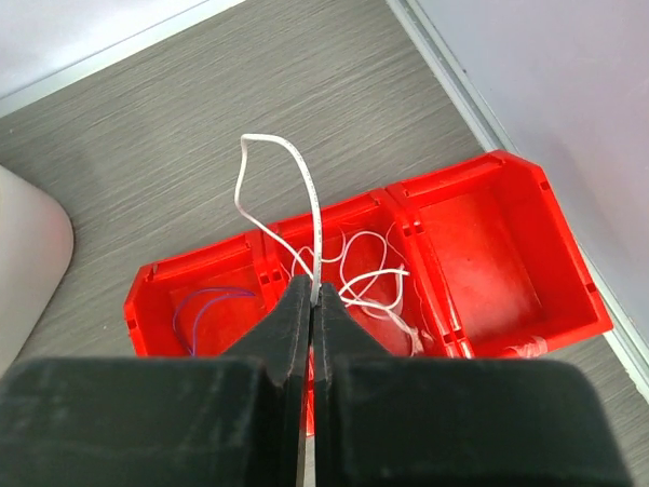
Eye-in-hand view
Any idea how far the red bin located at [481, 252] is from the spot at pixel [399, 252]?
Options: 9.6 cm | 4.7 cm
9.6 cm
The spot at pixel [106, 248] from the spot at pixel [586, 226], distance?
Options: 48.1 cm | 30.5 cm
48.1 cm
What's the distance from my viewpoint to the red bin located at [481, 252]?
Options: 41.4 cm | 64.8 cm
41.4 cm
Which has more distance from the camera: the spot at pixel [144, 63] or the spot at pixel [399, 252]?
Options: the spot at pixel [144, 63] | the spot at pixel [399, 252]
the spot at pixel [144, 63]
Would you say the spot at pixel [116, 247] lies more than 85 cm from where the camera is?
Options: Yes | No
No
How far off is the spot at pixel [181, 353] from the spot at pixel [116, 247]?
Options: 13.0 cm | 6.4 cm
13.0 cm
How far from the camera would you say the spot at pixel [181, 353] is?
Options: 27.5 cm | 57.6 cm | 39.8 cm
39.8 cm
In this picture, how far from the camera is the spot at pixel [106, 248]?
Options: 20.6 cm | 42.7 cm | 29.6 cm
42.7 cm
